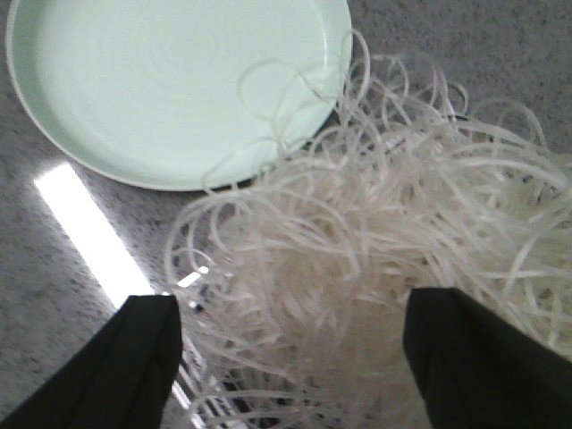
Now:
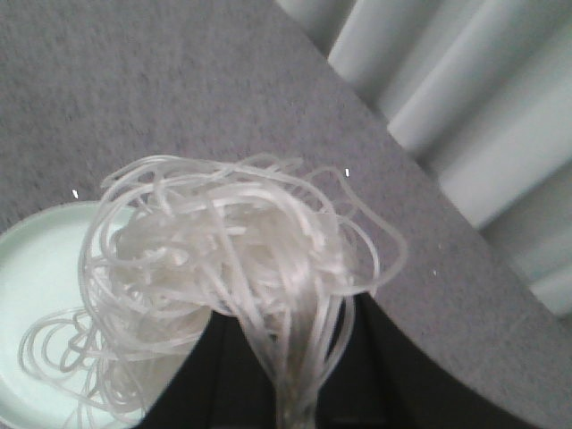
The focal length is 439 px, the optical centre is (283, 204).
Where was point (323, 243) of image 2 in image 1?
moved
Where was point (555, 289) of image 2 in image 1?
out of view
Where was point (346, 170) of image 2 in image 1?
out of view
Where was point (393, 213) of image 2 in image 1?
out of view
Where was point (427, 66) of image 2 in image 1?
out of view
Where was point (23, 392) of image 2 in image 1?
[120, 139]
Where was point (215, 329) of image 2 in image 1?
on the gripper
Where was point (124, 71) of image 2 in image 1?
out of view
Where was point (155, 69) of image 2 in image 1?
out of view
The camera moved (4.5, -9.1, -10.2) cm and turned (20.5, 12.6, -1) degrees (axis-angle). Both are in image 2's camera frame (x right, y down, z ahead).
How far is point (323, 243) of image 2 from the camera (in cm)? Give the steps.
Same point in image 1: it moved, so can't triangulate
Depth ≈ 11.0 cm
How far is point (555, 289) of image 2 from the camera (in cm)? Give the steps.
Same point in image 1: out of view, so can't triangulate
Depth ≈ 52.4 cm
